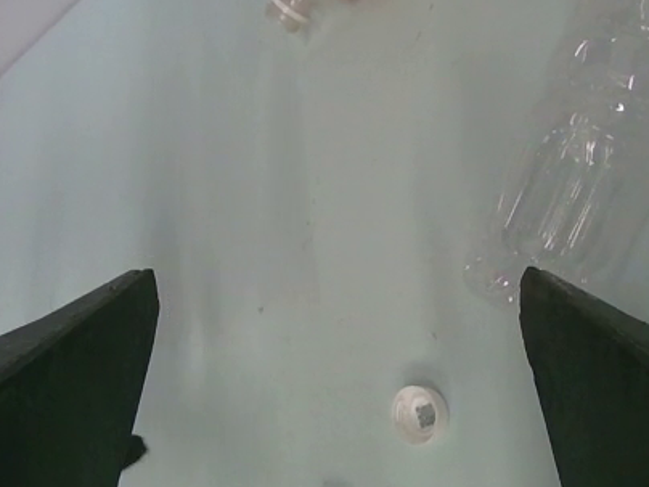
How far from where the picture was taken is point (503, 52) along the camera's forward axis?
34.6 cm

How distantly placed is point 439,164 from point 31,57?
730 mm

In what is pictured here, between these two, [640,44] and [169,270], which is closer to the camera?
[640,44]

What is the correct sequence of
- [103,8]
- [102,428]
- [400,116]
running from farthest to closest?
[103,8] > [400,116] > [102,428]

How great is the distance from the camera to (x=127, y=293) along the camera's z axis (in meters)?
0.131

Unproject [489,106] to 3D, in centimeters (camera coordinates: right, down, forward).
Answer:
(9.2, -7.7, 34.7)

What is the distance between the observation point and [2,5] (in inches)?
31.17

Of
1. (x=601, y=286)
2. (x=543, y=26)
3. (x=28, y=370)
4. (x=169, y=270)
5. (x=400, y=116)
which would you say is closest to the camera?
(x=28, y=370)

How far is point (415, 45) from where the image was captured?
1.284 feet

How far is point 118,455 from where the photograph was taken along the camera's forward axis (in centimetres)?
12.7

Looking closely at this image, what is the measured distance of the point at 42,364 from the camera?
95mm

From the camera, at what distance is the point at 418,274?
1.185 feet

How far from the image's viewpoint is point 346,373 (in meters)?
0.385

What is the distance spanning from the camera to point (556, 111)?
31.8 centimetres

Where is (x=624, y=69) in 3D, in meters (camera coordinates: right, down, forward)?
(0.146, -0.084, 0.297)

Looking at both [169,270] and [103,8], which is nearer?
[169,270]

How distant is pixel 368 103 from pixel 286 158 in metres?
0.079

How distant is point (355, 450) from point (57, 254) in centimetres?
45.8

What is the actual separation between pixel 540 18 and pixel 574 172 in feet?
0.302

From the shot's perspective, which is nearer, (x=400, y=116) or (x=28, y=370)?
(x=28, y=370)

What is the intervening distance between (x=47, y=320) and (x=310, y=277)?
31.3 centimetres

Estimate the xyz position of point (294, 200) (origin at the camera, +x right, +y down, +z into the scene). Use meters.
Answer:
(-0.021, -0.031, 0.443)

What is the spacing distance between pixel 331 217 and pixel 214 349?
0.467 ft
